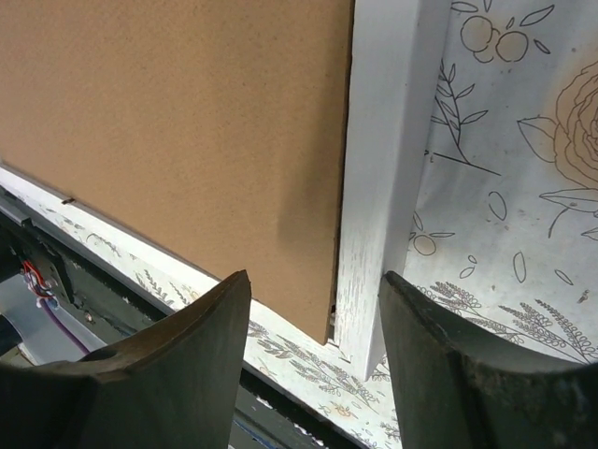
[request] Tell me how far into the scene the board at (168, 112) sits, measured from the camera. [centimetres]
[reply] Roughly 17.7 cm from the viewpoint.
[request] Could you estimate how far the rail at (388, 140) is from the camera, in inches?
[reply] It's about 4.8 in away.
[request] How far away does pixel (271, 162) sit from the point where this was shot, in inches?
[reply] Somewhere near 6.1 in.
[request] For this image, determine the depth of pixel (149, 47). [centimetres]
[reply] Looks like 16.5 cm.
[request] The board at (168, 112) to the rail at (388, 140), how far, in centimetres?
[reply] The distance is about 10.2 cm.
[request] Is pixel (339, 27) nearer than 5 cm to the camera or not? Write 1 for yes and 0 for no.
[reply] 0
